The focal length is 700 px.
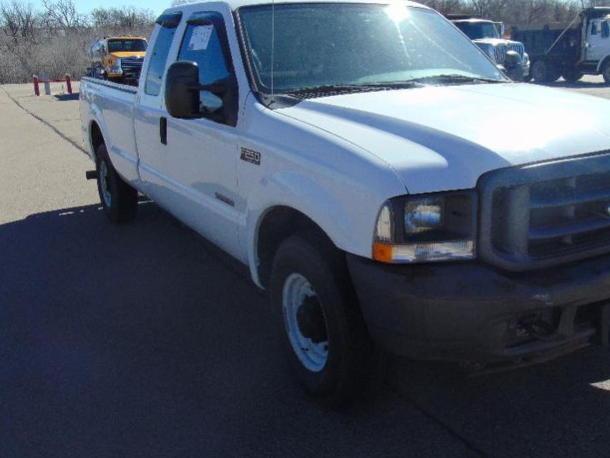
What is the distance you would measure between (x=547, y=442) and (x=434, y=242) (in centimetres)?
109

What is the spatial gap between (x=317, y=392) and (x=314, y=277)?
2.09 ft

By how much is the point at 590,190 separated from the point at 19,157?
35.6 ft

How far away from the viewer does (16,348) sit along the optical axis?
4368mm

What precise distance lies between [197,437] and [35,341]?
1649 mm

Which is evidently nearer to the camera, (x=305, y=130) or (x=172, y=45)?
(x=305, y=130)

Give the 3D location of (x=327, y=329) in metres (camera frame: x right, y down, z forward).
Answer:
(0.11, 0.45, 3.20)

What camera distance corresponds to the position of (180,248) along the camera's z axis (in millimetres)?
6199

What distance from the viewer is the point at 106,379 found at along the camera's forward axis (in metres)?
3.92

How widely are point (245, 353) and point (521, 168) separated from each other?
6.88ft

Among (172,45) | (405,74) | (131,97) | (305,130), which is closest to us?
(305,130)

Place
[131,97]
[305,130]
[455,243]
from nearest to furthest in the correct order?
[455,243] → [305,130] → [131,97]

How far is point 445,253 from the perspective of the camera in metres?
2.77

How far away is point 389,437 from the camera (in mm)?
3203

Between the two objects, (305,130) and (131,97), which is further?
(131,97)

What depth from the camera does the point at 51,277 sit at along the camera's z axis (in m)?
5.67

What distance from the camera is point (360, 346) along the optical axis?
315 centimetres

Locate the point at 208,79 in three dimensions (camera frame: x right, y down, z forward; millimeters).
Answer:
(-597, -927, 4345)

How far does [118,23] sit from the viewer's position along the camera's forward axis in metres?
62.9

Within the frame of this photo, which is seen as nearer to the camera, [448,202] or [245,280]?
[448,202]

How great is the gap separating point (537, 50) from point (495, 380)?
26.9 meters

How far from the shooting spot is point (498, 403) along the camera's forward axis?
3432 millimetres

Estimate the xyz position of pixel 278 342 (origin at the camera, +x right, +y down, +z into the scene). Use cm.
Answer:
(-14, 64, 400)
